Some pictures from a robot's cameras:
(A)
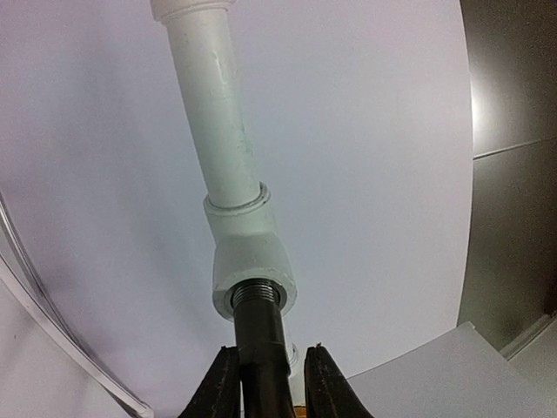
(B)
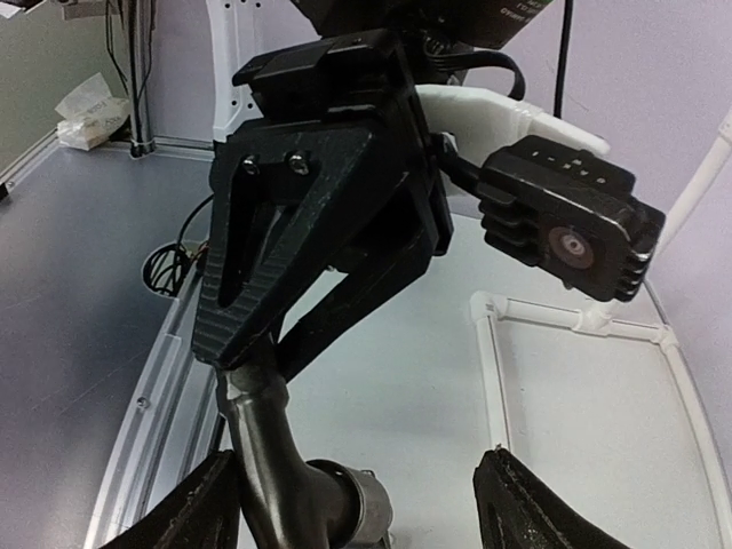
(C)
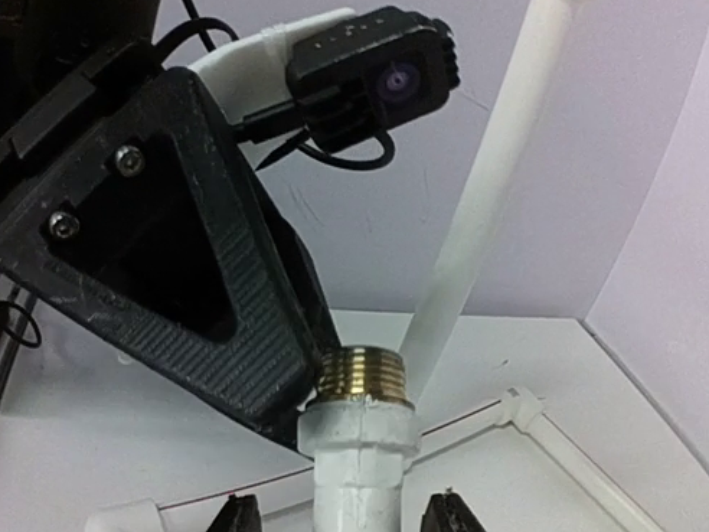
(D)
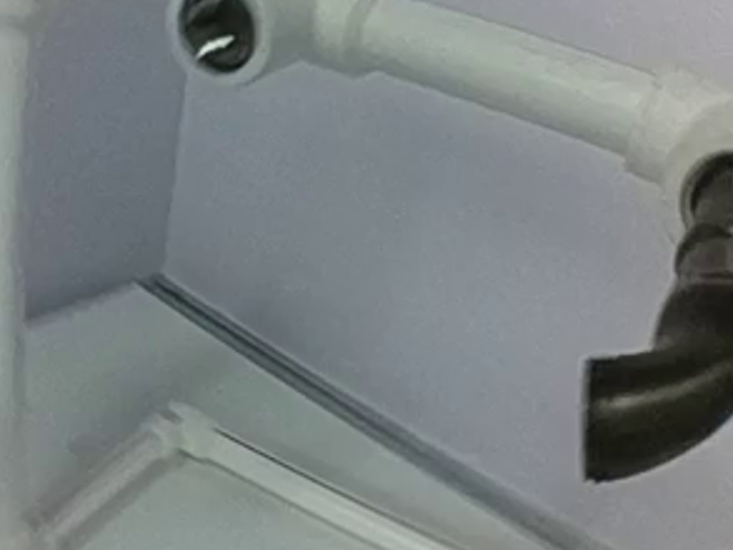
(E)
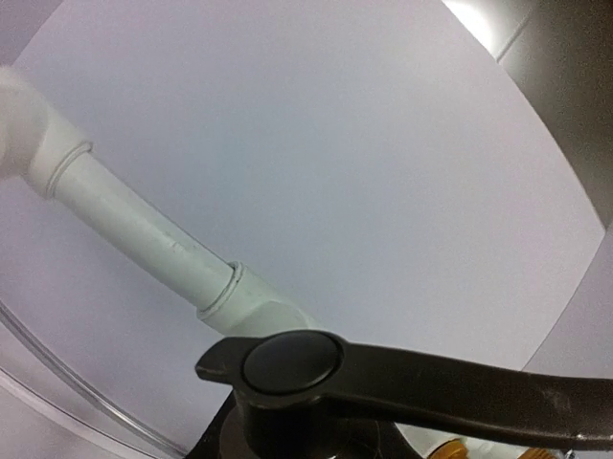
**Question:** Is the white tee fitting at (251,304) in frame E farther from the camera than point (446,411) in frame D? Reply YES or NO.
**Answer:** NO

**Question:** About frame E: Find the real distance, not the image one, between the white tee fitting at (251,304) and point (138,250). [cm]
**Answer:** 5.3

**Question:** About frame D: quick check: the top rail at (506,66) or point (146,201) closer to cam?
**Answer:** top rail at (506,66)

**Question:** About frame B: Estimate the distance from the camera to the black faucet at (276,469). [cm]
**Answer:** 8.5

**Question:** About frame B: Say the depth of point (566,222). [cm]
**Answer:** 9.3

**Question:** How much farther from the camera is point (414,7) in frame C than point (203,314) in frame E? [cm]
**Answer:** 29.1

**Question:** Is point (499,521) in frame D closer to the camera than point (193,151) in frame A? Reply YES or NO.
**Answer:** NO

